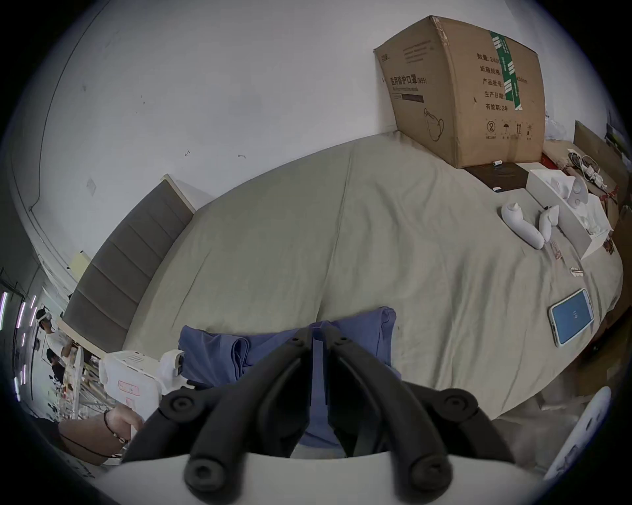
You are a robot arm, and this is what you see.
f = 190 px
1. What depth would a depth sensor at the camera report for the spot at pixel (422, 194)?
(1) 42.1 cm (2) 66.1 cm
(1) 42.1 cm
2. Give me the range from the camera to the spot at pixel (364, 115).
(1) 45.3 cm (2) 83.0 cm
(2) 83.0 cm
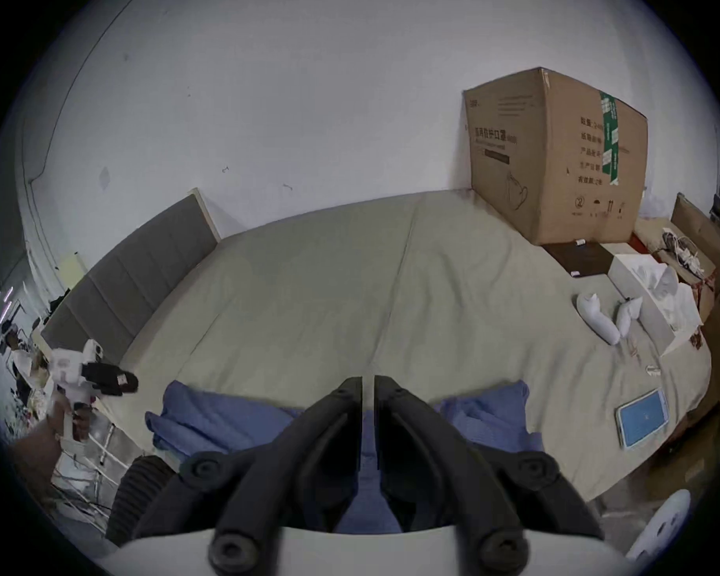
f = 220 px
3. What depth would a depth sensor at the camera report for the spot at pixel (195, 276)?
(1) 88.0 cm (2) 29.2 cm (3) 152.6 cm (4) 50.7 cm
(1) 88.0 cm
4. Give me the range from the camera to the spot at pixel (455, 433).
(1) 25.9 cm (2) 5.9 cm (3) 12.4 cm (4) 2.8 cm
(2) 5.9 cm
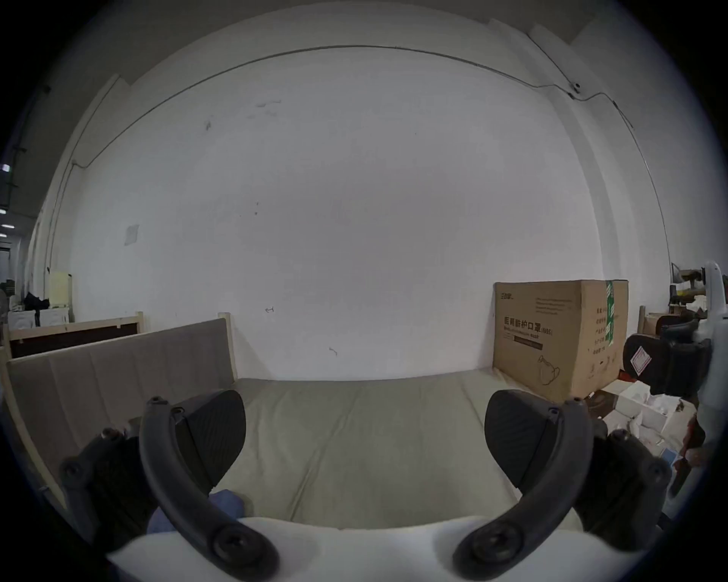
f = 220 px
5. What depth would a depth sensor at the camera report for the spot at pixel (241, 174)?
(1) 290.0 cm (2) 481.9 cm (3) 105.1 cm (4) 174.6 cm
(3) 105.1 cm
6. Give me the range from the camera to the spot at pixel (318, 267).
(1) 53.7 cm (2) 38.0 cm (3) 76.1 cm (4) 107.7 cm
(4) 107.7 cm
